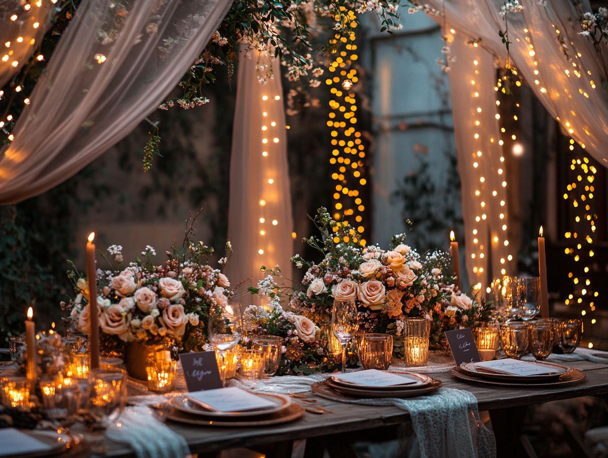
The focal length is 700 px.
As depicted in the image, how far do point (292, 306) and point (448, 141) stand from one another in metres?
2.58

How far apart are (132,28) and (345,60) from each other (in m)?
2.87

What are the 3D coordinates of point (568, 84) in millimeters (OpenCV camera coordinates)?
(1029, -561, 2709)

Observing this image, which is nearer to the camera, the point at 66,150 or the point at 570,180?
the point at 66,150

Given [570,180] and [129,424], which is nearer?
[129,424]

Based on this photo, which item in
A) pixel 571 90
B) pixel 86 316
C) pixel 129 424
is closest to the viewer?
pixel 129 424

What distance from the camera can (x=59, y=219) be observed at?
4.32 meters

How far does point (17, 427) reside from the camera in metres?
1.44

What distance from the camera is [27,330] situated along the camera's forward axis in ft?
5.27

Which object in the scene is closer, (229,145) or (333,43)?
(333,43)

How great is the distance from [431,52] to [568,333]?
2682 mm

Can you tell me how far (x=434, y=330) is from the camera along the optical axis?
233 centimetres

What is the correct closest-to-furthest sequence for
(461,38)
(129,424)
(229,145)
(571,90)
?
(129,424) < (571,90) < (461,38) < (229,145)

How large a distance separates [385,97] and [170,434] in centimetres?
364

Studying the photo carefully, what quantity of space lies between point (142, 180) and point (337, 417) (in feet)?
10.8

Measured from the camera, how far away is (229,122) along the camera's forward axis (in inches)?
190

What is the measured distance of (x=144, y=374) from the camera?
1.87 meters

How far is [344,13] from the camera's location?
297 cm

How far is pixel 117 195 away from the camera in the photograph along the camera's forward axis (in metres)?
4.48

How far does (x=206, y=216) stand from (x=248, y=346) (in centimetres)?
276

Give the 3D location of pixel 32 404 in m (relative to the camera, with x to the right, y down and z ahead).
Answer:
(-0.61, 0.40, 1.58)

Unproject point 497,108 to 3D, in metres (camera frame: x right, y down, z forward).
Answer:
(0.98, -0.61, 3.54)

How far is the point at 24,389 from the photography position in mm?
1614
